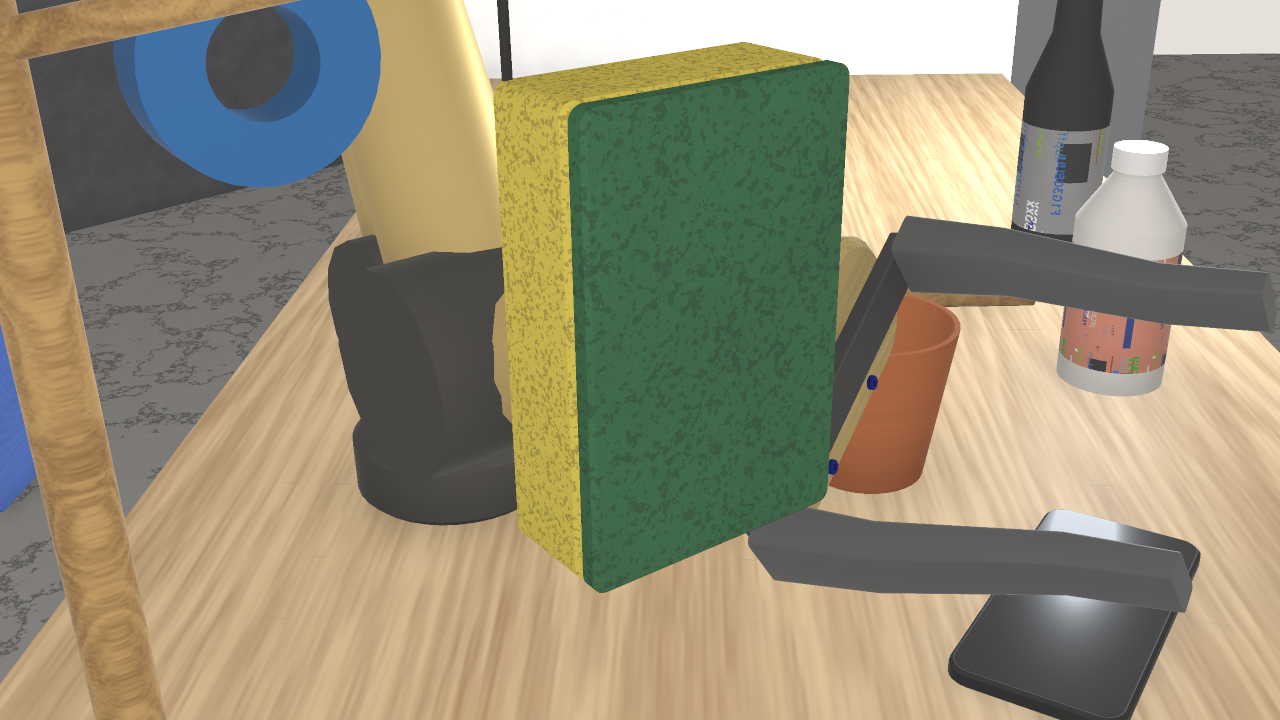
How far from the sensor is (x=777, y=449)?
0.985 feet

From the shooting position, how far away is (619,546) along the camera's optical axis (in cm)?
28.0

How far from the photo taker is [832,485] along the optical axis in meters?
0.694

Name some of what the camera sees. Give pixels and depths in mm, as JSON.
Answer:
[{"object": "bottle", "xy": [1135, 230], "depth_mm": 746}]

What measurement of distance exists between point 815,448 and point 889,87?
51.35 inches

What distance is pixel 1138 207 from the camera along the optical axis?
2.453 feet

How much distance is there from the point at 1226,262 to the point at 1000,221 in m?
2.175

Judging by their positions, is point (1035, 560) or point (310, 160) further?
point (310, 160)

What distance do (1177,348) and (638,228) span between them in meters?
0.690

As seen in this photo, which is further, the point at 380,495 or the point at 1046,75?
the point at 1046,75

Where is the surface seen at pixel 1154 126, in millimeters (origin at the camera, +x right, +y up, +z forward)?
(1614, 733, 4102)

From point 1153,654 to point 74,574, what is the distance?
1.415 feet

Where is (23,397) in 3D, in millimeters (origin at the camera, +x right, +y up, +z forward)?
(-134, -8, 285)

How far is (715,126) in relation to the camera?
258 mm

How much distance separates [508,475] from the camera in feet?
2.174

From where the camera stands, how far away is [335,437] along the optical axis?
2.482ft

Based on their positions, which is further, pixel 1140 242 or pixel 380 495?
pixel 1140 242

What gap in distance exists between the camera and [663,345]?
26.8cm
